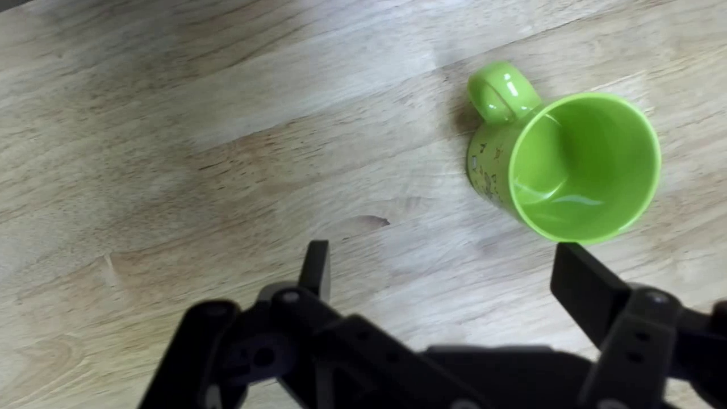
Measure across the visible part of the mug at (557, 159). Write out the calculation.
Real size: about 11.7 cm
Edge pixels: (474, 134), (655, 189)
Apparent size = sqrt((655 - 474)^2 + (189 - 134)^2) = 189 px
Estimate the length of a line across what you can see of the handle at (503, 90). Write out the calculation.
Real size: about 3.7 cm
Edge pixels: (477, 109), (524, 77)
Apparent size = sqrt((524 - 477)^2 + (109 - 77)^2) = 57 px
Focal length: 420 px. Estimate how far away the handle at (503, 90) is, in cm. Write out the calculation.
Depth = focal length * real size / apparent size = 420 * 3.7 / 57 = 27.3 cm
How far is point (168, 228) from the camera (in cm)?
33.4
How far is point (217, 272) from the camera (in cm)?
34.2
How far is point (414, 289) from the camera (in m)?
0.348
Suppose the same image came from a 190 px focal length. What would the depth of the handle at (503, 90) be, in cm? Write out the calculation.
Depth = focal length * real size / apparent size = 190 * 3.7 / 57 = 12.3 cm
